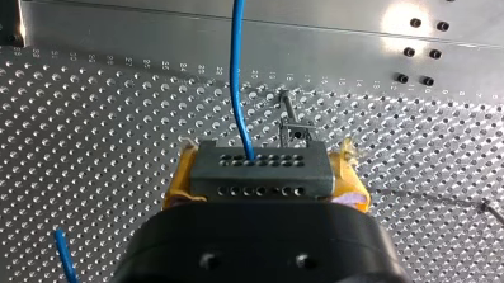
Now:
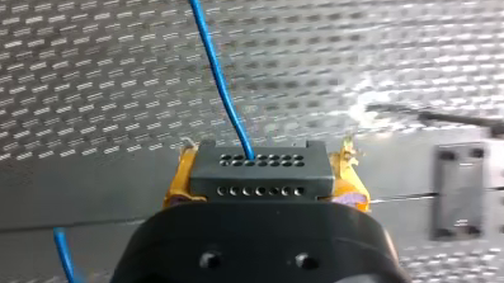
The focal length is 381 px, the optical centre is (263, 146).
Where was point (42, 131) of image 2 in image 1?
out of view
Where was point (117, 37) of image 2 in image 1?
out of view
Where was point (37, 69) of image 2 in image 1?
out of view
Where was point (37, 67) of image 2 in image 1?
out of view
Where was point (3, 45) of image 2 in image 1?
out of view
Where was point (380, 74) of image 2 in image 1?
out of view
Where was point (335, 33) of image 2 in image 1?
out of view
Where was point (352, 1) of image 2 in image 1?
out of view
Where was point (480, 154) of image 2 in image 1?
out of view
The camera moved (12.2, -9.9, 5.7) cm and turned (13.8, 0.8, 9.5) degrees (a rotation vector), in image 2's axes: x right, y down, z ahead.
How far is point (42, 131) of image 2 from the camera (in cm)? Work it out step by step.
Match in image 1: out of view, so can't triangulate
Estimated depth: about 37.5 cm
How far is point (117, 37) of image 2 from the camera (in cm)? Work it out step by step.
Match in image 1: out of view, so can't triangulate
Estimated depth: about 36.3 cm
